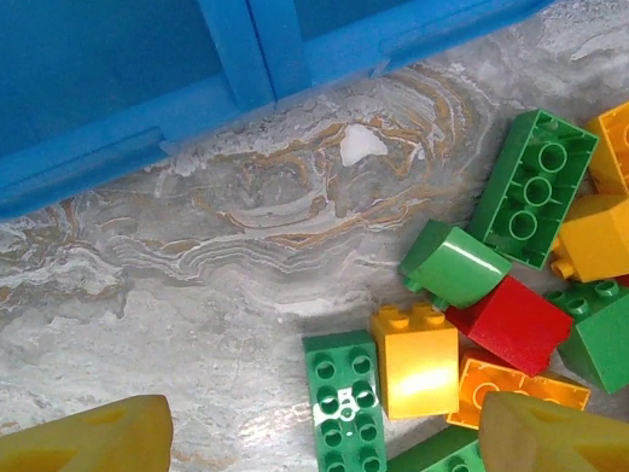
[request] Does the blue bin near 246,25 lie farther from the camera than the green studded brick near 344,401? Format: JSON
[reply] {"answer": false}
[request] How far back from the lens is point 327,354? Give it in centimetres. Format: JSON
[reply] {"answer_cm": 20.7}
[request] For this image, determine the depth of point 82,398. Give it in centimetres. Format: JSON
[reply] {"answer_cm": 21.9}
[request] Give me the depth of point 561,157. Give it in centimetres. Format: JSON
[reply] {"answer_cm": 20.6}
[request] The blue bin near 246,25 from point 280,168, distance? Give it in centimetres. Format: JSON
[reply] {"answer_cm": 9.1}
[request] What is the distance between the camera and point 18,363? Give it in centimetres. Format: JSON
[reply] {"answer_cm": 21.4}
[request] What distance is there between point 18,363 and the green studded brick near 344,401? Give it in centimetres. Format: JSON
[reply] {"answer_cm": 14.9}
[request] Now find how far point 508,39 is from point 327,354. Give it in centimetres. Format: JSON
[reply] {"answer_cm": 16.7}
